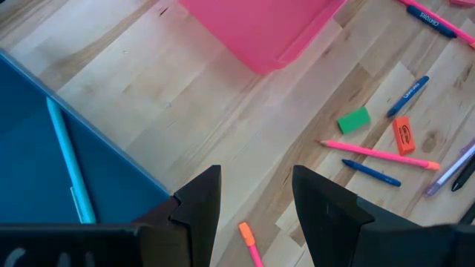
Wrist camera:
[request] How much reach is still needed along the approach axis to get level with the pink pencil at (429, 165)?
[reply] Still 19.0 cm.
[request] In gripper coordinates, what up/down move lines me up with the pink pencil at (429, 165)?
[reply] The TCP, moving up or down in the tool frame to center on the pink pencil at (429, 165), needs to go 9.1 cm down.
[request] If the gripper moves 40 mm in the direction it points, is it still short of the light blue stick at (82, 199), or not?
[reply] Yes.
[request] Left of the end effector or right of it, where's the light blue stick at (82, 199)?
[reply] Pretty sure it's left.
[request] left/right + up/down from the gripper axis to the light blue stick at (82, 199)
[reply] Move the gripper 16.0 cm to the left and 8.0 cm down.
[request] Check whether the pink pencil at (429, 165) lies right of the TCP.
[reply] Yes.
